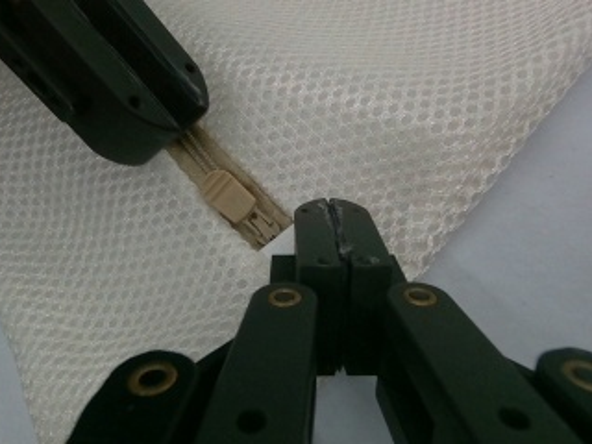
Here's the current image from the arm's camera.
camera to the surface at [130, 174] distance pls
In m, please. 0.114m
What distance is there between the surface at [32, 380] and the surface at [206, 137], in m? 0.073m
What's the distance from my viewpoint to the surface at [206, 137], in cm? 11.4cm
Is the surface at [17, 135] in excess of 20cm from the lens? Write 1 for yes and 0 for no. 0
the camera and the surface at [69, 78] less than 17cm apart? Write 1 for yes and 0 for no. 1
